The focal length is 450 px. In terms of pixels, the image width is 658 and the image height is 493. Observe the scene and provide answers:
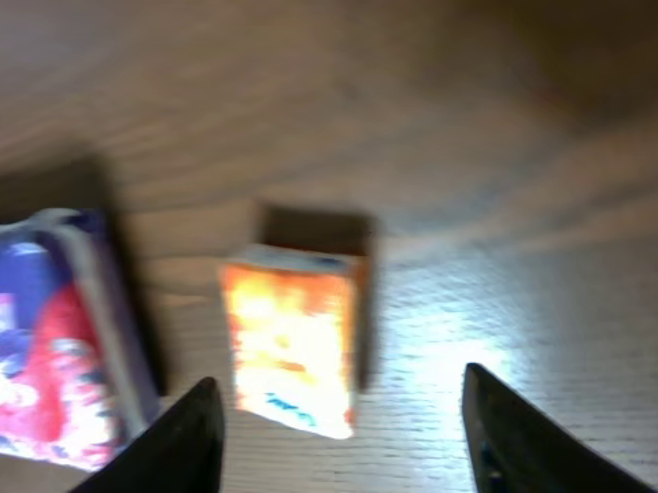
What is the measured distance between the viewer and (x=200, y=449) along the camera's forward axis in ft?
0.26

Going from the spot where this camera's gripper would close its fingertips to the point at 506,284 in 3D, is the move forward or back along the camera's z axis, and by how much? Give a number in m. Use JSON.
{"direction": "forward", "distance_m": 0.067}

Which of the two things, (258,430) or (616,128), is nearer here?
(616,128)

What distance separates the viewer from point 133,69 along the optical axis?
19.3 centimetres

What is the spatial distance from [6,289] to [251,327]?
11.9 centimetres

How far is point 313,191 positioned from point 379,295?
5.0 centimetres

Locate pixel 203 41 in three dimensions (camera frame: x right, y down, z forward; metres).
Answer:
(-0.050, -0.082, 0.176)

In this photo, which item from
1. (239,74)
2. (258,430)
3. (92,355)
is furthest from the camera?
(258,430)

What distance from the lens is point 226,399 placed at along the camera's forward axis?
238mm

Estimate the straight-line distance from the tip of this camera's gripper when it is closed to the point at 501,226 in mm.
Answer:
95

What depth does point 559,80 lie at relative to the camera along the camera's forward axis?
0.444 ft

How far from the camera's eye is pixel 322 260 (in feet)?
0.54

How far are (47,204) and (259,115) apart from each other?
147 mm

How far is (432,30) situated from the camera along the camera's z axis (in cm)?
14.4

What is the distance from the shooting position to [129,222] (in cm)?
22.4

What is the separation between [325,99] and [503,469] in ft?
0.44

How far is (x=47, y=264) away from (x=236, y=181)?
0.09m

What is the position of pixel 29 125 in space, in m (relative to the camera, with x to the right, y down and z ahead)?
(-0.155, -0.063, 0.229)

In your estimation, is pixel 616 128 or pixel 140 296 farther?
pixel 140 296

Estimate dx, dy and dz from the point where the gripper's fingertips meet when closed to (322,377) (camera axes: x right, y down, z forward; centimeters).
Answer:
(-0.2, 1.0, 5.7)

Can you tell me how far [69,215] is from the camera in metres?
0.21

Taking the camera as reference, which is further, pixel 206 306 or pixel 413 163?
pixel 206 306

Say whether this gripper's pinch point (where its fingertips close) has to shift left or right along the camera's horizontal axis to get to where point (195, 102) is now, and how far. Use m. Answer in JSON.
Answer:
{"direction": "left", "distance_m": 0.056}

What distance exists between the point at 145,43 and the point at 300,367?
0.15 meters

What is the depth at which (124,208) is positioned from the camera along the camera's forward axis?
0.730ft

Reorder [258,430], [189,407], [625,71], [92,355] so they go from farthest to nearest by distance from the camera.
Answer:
[258,430], [92,355], [625,71], [189,407]

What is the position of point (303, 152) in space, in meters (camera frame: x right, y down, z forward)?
(-0.010, -0.037, 0.175)
